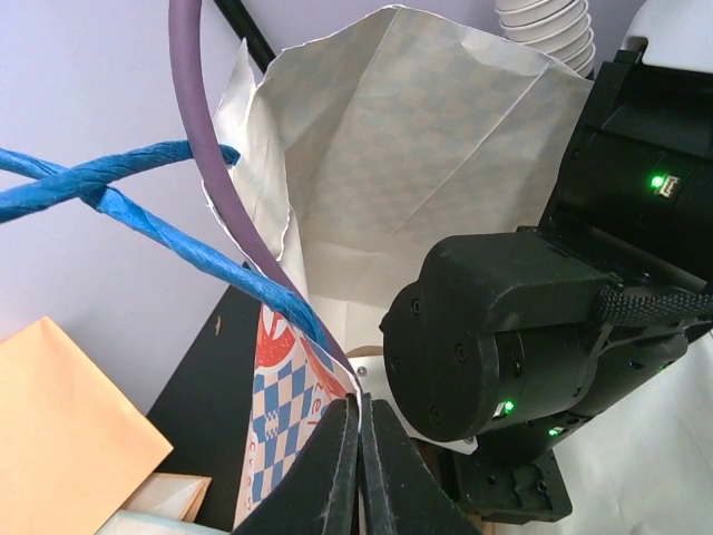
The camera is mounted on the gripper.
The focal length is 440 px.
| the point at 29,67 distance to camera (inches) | 21.0 |
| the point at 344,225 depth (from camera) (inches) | 12.6 |
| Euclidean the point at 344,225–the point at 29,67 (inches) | 19.7 |
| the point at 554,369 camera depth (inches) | 5.7 |
